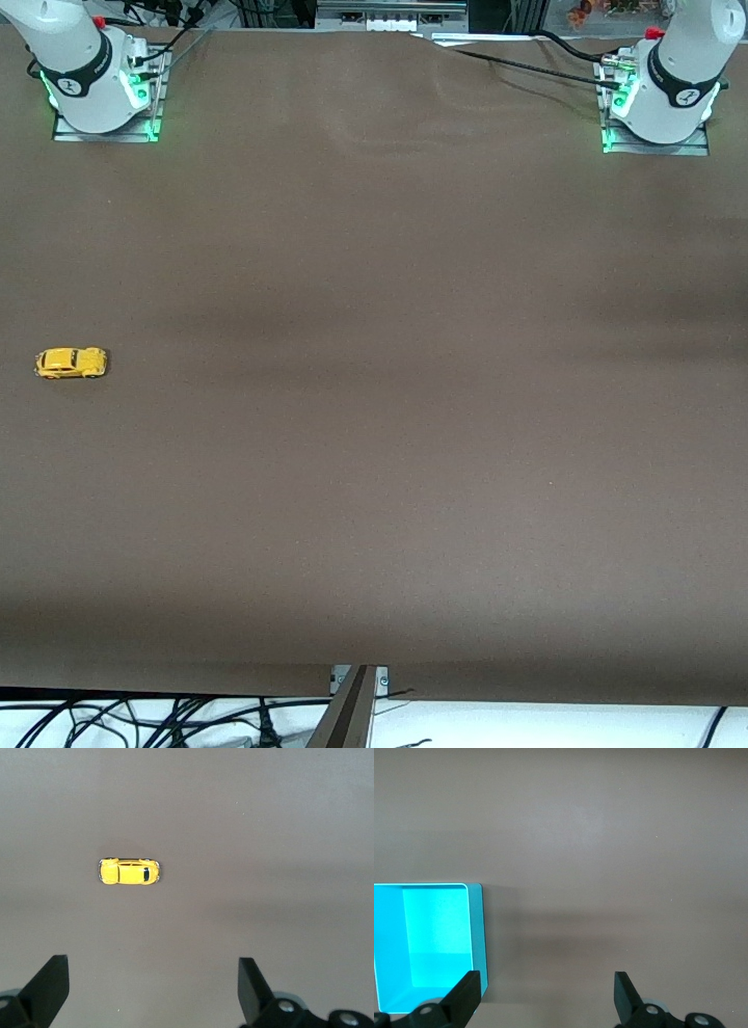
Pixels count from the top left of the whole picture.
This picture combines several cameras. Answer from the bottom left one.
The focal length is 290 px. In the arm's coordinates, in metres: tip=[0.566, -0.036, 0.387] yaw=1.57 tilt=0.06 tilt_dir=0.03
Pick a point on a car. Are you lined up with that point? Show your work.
Car: at (128, 872)
Going straight down, the gripper lands at: (166, 853)
Error right in the picture ≈ -0.066 m
Error up in the picture ≈ -0.027 m
Picture right, in the arm's axes = (cos(yaw), sin(yaw)) = (cos(1.57), sin(1.57)) = (0.001, 1.000)
Picture up, in the arm's axes = (-sin(yaw), cos(yaw)) = (-1.000, 0.001)
Move = error right × picture right + error up × picture up = -0.066 × (0.001, 1.000) + (-0.027) × (-1.000, 0.001) = (0.027, -0.066) m
New position = tip + move = (0.566, -0.036) + (0.027, -0.066) = (0.593, -0.102) m
Length of the move = √(0.027² + (-0.066)²) = 0.071 m
Lined up (within 0.02 m)? 0.071 ≥ 0.02, so no
